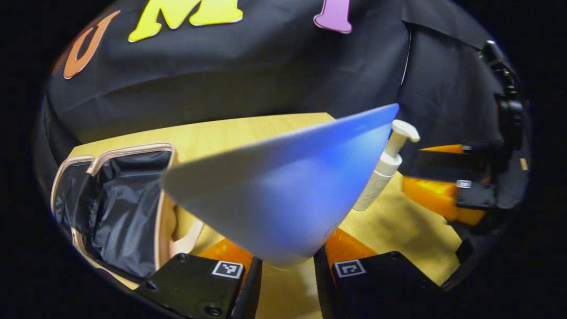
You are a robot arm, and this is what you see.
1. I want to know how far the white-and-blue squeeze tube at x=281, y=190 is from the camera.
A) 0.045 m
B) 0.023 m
A)
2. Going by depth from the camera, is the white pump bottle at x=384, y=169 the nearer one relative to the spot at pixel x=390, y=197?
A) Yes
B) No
A)
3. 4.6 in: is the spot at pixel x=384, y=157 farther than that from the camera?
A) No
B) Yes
B)
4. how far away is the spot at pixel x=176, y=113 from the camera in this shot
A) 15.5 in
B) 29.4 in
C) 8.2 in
A)
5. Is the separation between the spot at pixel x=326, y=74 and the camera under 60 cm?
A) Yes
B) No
A)
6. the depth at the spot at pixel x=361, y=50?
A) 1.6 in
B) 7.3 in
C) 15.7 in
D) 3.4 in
C)
